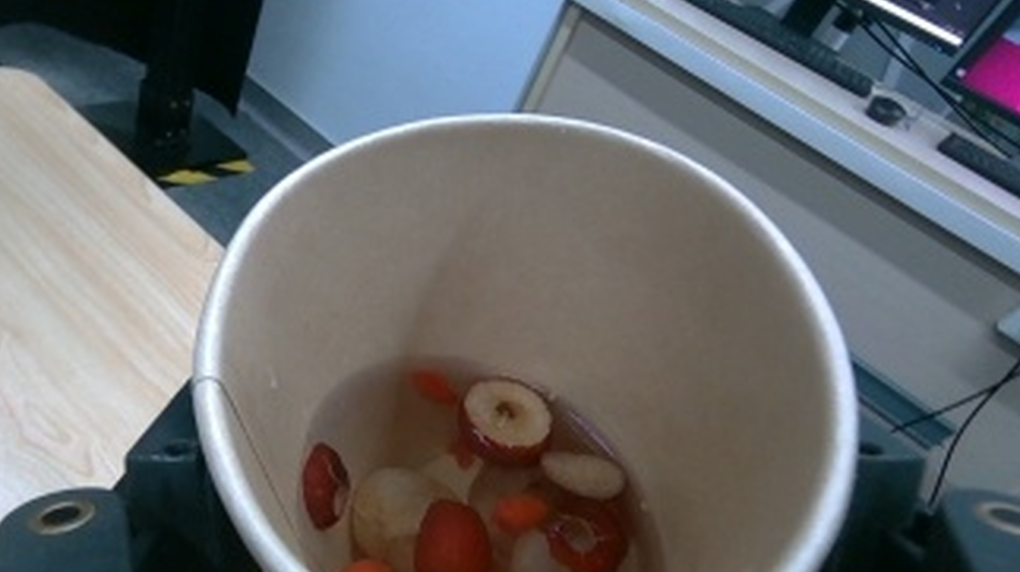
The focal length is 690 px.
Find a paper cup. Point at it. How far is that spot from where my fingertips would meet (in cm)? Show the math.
Where the fingertips would meet: pixel (484, 387), depth ≈ 11.2 cm
Paper cup: pixel (522, 415), depth ≈ 13.0 cm
Ahead = object depth − fingertip depth = 13.0 − 11.2 = 1.8 cm
Right of the fingertips ≈ 0.9 cm
Down from the fingertips ≈ 0.7 cm
Straight-line distance = √(ahead² + right² + down²) = √(1.8² + 0.9² + 0.7²) = 2.1 cm
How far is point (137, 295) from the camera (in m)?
0.471
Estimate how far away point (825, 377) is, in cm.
7.4
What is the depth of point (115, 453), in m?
0.380
